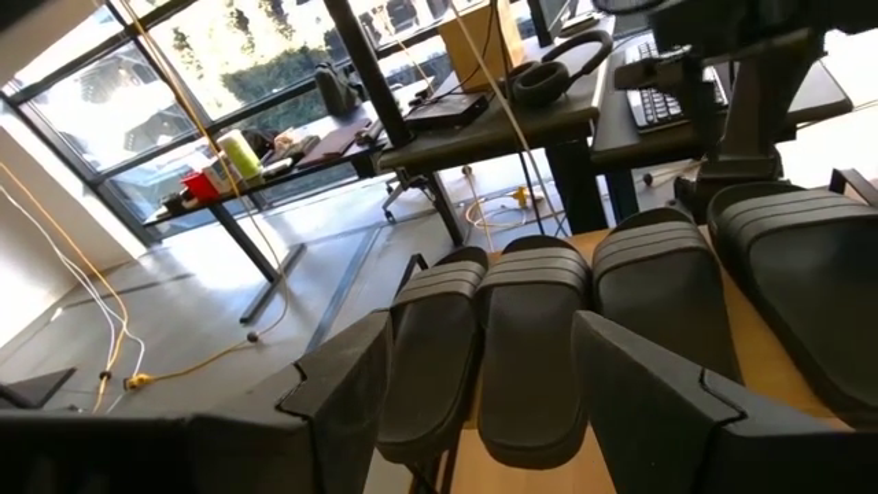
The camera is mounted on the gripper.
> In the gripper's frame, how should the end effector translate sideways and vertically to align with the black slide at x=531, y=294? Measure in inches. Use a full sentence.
To center the black slide at x=531, y=294 on the tool axis, the gripper moves 2.4 in right and 4.0 in down.
